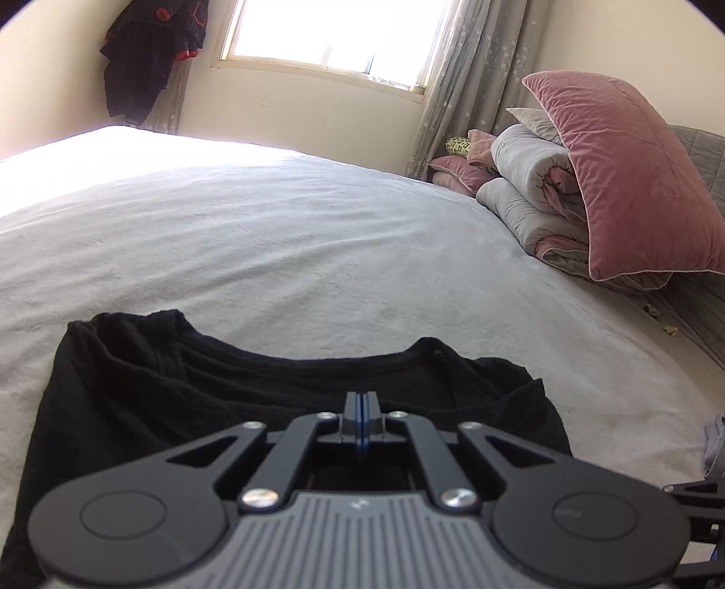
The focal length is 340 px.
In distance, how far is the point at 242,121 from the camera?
72.52 inches

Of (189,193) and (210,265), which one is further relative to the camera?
(189,193)

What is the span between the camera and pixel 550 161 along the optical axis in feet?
2.003

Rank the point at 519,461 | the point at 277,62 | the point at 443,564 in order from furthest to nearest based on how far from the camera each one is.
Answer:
the point at 277,62 > the point at 519,461 > the point at 443,564

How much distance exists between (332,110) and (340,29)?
65.9 centimetres

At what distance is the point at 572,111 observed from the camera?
55.8 centimetres

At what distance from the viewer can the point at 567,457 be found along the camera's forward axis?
0.068 m

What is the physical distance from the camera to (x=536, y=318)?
1.225 feet

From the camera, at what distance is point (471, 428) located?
0.093 m

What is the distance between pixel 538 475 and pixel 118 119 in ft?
7.486

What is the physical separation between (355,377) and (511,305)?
0.865ft

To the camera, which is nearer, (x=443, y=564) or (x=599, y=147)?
(x=443, y=564)

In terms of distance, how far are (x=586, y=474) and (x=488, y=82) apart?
2381 millimetres

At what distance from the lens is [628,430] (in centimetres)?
23.0

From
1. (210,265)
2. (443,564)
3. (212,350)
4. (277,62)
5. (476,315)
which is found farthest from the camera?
(277,62)

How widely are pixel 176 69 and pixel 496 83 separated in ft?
6.818

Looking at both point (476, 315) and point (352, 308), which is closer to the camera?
point (352, 308)

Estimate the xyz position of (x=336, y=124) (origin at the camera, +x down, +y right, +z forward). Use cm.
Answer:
(-124.8, -14.6, 190.5)

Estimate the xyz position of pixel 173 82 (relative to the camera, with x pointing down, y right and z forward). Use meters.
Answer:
(-1.550, -1.216, 1.547)

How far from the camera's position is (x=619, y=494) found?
0.048m

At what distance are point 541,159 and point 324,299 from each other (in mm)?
655

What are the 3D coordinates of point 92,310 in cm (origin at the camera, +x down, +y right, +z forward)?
(-0.7, -19.1, 18.7)

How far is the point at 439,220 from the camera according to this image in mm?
680
